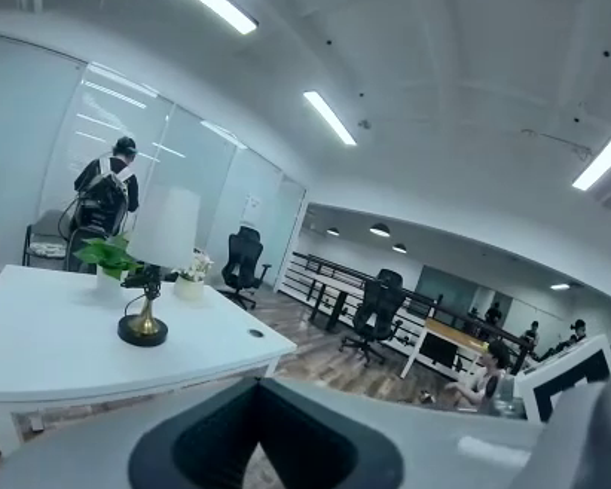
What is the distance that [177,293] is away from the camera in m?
0.74

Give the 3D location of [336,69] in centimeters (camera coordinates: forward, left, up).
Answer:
(265.4, -50.4, 230.2)

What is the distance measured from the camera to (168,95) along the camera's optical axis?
1.98 m

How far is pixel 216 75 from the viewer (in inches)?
92.18

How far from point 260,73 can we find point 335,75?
103.5 cm

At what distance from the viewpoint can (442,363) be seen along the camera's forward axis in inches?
119.71

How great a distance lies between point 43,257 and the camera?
1.05m

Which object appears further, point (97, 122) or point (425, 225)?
point (425, 225)

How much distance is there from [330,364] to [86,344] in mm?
2254

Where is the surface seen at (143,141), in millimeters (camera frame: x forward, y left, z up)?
(1898, 1652, 1156)

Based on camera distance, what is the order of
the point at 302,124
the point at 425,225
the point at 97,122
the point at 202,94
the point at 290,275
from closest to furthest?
the point at 97,122, the point at 202,94, the point at 425,225, the point at 302,124, the point at 290,275

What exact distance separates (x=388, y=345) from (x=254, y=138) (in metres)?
3.74

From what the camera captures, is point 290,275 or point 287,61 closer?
point 287,61

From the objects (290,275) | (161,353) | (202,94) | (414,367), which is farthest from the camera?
(290,275)

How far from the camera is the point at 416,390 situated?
7.092ft

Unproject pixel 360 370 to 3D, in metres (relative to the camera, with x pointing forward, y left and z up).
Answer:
(2.243, -0.643, -1.342)

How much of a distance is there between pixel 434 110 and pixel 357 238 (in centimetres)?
326.2

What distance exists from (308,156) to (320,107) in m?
1.69

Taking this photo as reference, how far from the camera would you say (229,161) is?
9.387 feet

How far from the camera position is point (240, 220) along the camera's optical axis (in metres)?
3.25

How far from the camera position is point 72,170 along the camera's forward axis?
4.509ft

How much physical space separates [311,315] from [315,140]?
319.7 cm

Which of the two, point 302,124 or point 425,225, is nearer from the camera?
point 425,225
